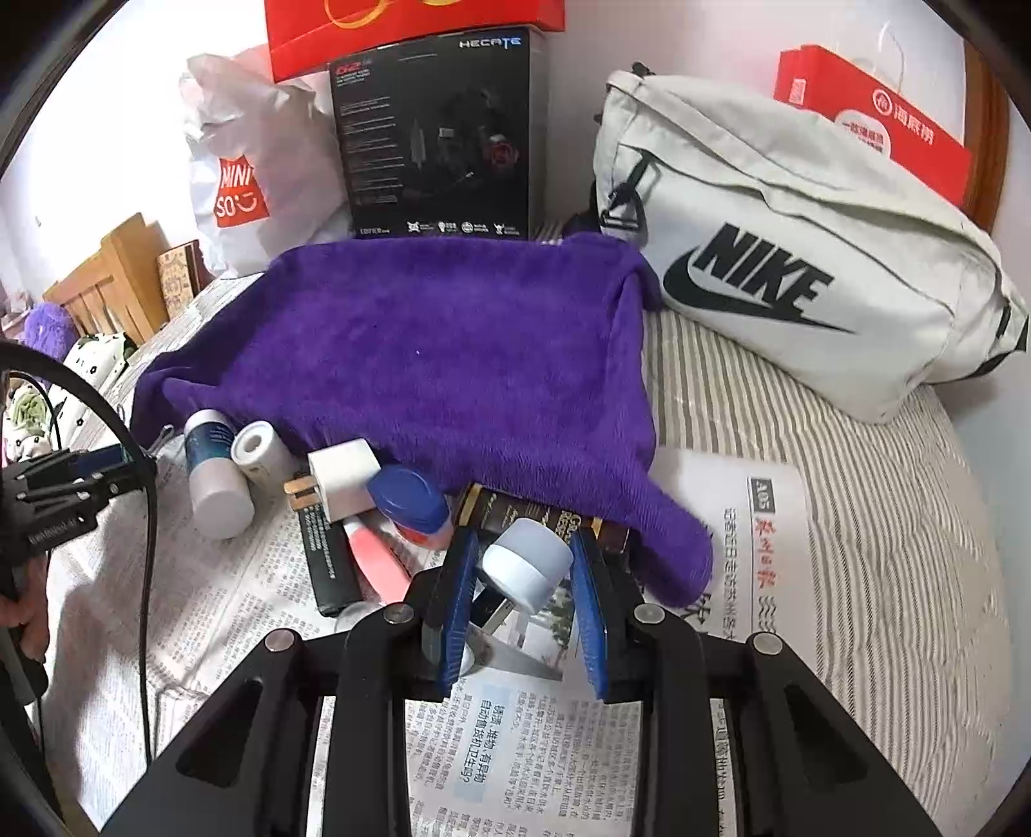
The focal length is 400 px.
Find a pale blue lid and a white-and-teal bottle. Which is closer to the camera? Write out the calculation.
Pale blue lid: pixel (529, 564), depth ≈ 10.4 cm
White-and-teal bottle: pixel (210, 470), depth ≈ 15.5 cm
Comparison: 10.4 < 15.5
Closer: pale blue lid
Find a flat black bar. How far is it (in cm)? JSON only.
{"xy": [329, 561], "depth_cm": 15.3}
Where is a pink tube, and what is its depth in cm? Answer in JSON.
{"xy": [381, 557], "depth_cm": 15.4}
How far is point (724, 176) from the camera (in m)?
0.206
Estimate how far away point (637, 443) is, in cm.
15.5
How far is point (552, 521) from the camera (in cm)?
16.5
